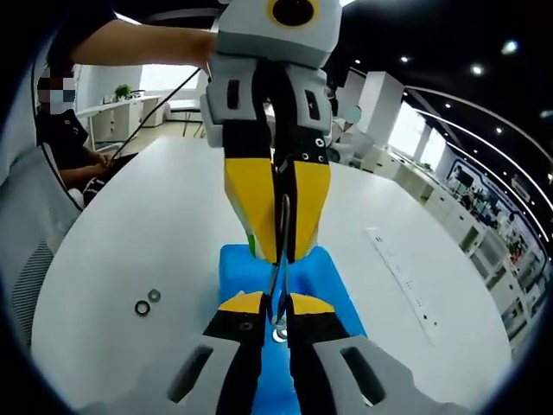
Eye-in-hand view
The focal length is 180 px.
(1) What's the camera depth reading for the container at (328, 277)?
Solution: 19.2 centimetres.
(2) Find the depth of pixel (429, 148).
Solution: 402.4 centimetres.
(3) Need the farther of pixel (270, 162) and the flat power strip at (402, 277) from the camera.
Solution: The flat power strip at (402, 277).
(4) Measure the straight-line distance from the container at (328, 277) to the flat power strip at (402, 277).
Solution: 20.3 centimetres.
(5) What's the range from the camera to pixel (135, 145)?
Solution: 212.2 centimetres.
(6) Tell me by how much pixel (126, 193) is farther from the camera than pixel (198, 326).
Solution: 11.7 centimetres.
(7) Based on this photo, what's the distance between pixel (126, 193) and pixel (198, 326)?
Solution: 28.4 centimetres.
